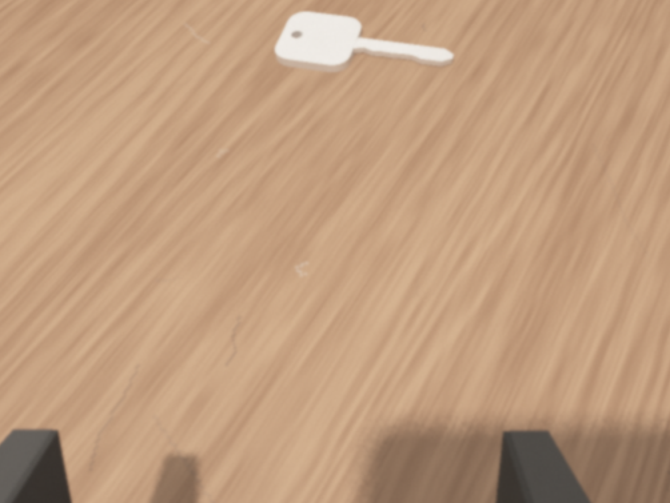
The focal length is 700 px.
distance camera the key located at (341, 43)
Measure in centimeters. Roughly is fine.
Approximately 23 cm.

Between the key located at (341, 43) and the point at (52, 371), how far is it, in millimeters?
Approximately 130 mm.

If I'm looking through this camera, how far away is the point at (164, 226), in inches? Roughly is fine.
Approximately 7 in.

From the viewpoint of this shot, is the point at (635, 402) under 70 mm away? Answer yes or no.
No.

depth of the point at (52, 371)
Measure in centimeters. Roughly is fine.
Approximately 16 cm.

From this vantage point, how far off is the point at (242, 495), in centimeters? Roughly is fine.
Approximately 14 cm.

